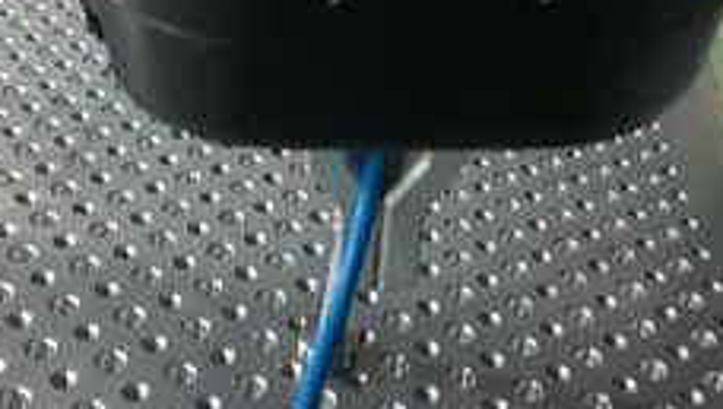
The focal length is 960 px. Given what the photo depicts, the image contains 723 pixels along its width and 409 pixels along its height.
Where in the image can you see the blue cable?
(321, 366)

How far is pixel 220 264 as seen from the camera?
0.310 metres

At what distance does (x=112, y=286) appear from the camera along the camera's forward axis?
295mm

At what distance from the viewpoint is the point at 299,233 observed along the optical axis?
333 millimetres

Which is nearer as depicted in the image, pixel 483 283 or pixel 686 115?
pixel 483 283

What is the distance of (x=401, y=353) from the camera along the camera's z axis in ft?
0.951

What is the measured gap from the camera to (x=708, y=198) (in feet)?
1.314

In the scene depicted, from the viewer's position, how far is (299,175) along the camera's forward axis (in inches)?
14.43

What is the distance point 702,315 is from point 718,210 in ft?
0.247

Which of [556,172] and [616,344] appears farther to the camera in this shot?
[556,172]

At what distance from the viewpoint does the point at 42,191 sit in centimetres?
32.8

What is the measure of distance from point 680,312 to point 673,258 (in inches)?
1.29

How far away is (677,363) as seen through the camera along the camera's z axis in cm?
30.8

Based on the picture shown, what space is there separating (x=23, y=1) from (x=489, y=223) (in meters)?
0.251

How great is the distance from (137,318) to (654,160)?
0.239 meters

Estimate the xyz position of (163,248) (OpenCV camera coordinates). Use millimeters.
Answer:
(-66, 15, 318)

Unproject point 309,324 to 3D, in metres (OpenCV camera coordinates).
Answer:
(-0.016, 0.037, 0.293)

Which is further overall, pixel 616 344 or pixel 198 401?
pixel 616 344
